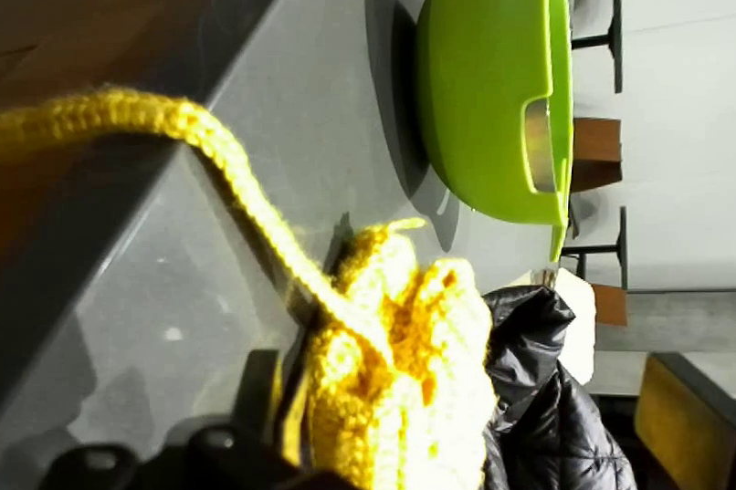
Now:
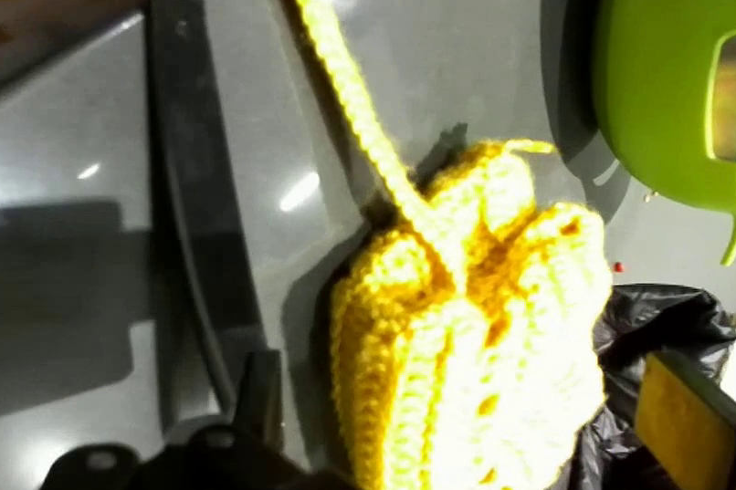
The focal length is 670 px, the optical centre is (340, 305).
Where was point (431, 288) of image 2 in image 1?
[365, 367]
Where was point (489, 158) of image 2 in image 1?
[380, 243]
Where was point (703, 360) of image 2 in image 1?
[554, 339]
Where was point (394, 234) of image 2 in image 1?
[329, 333]
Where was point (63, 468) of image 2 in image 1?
on the gripper
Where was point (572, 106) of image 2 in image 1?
[408, 156]
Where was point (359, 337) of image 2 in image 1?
[334, 434]
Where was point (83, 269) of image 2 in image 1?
hidden
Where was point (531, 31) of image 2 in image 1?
[373, 115]
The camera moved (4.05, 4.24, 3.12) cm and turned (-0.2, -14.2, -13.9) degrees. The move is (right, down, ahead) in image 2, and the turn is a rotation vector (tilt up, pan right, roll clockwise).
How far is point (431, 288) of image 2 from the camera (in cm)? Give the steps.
In image 1: (365, 367)
Lens distortion: small
With the camera's turn undone = (365, 367) rotated by (0.2, 14.2, 13.9) degrees = (518, 392)
Parallax in y = 392 - 288 = 104 px
Pixels from centre = 392 - 305 = 87 px
Depth = (focal length * move down - pixels from centre * move ahead) / parallax = (670 * 4.24 - 87 * 3.12) / 104 = (2840.8 - 271.44) / 104 = 2569.36 / 104 = 24.7 cm
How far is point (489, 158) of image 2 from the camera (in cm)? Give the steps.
In image 1: (380, 243)
Lens distortion: small
With the camera's turn undone = (380, 243) rotated by (0.2, 14.2, 13.9) degrees = (566, 270)
Parallax in y = 270 - 158 = 112 px
Pixels from centre = 270 - 305 = -35 px
Depth = (focal length * move down - pixels from centre * move ahead) / parallax = (670 * 4.24 - (-35) * 3.12) / 112 = (2840.8 - (-109.2)) / 112 = 2950 / 112 = 26.3 cm
